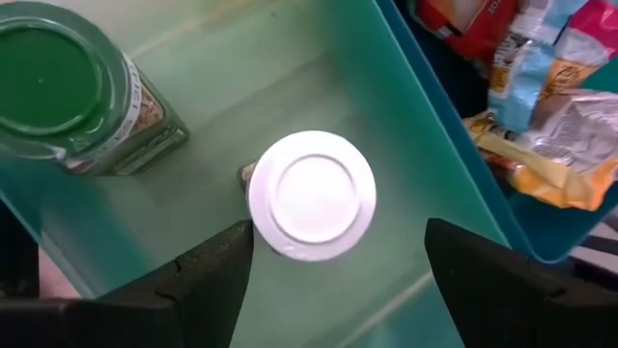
Pushing it toward the image centre, which direction does the green-lidded jar go: left or right? Return JSON. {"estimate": "right"}
If the white lid seen at (312, 187) slid into the green lid seen at (50, 82), which way would the green lid seen at (50, 82) get knocked from the camera's view, left or right? Return JSON. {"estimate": "left"}
Should the camera pan left to bring the green-lidded jar to the centre of the shot? Return JSON. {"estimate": "yes"}
If a robot told to pick up whichever of the white lid seen at (312, 187) or the green lid seen at (50, 82) is on the left grabbed the wrong one, which did it grab? Return JSON. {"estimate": "the white lid"}
Suppose you tipped the photo onto its side so its top edge faced right. Which of the white lid seen at (312, 187) or the green-lidded jar would sit nearer the left edge? Return JSON. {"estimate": "the white lid"}
